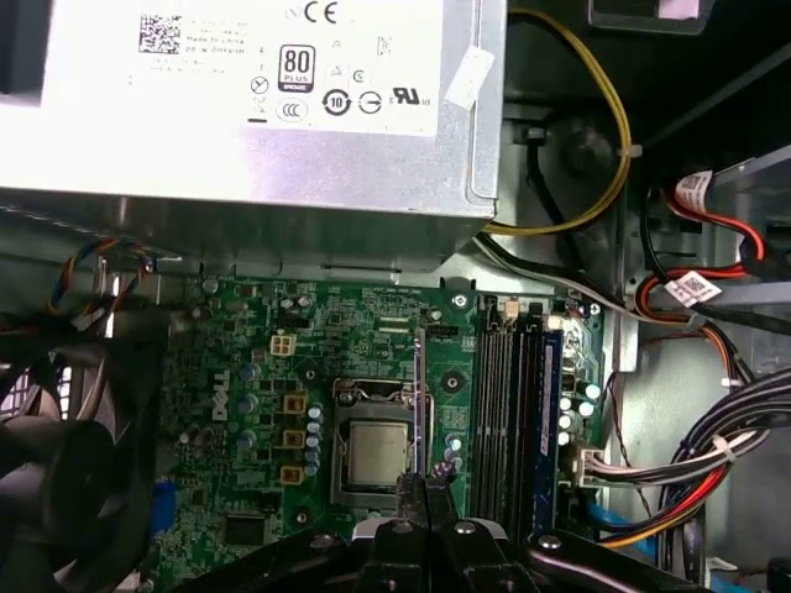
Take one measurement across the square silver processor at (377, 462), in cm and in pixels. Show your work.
Actual size ≈ 3.3 cm
Edge pixels: (377, 423), (377, 486)
Size in pixels = 486 - 423 = 63 px
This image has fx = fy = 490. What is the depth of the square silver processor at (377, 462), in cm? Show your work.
Depth = focal length · actual size / size in pixels = 490 · 3.3 / 63 = 25.7 cm
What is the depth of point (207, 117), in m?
0.119
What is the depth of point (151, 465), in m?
0.206
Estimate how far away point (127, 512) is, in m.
0.192
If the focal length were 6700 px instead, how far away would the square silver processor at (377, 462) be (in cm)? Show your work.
Depth = focal length · actual size / size in pixels = 6700 · 3.3 / 63 = 351.0 cm
